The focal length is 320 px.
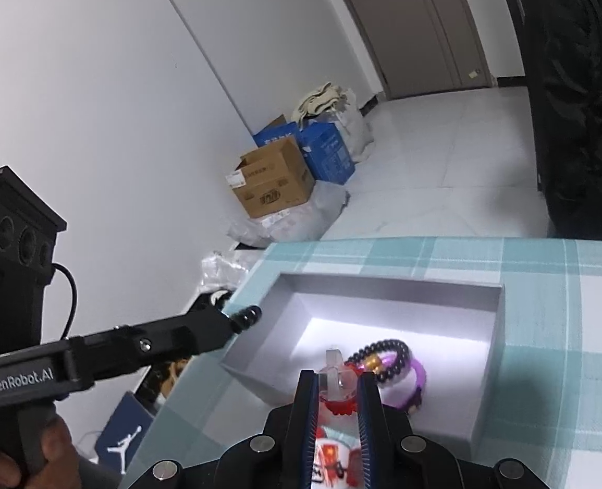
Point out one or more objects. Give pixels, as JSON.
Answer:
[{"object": "black bead bracelet", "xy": [382, 352]}, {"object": "purple band", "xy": [413, 378]}]

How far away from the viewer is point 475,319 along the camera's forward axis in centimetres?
18.8

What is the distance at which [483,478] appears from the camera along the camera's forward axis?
0.053 metres

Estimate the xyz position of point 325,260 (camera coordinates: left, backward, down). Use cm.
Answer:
(-2.8, -36.8, 1.8)

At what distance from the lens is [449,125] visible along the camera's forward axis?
1543 mm

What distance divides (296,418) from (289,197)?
3.741 ft

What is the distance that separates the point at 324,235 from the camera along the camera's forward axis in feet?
3.979

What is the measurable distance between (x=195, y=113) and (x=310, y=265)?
107.2cm

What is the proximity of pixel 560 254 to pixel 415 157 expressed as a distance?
1.297 meters

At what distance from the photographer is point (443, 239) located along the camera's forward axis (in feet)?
1.004

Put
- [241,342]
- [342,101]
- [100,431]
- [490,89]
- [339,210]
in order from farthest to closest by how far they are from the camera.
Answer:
[490,89], [342,101], [339,210], [100,431], [241,342]

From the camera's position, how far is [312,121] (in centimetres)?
143.6

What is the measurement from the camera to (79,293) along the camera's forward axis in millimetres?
842

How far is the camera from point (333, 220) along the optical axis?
1247 millimetres

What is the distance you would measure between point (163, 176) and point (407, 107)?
1710 millimetres

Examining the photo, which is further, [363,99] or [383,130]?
[363,99]

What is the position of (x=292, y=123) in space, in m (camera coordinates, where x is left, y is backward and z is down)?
(0.044, -1.271, -0.502)

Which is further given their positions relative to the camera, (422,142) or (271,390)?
(422,142)
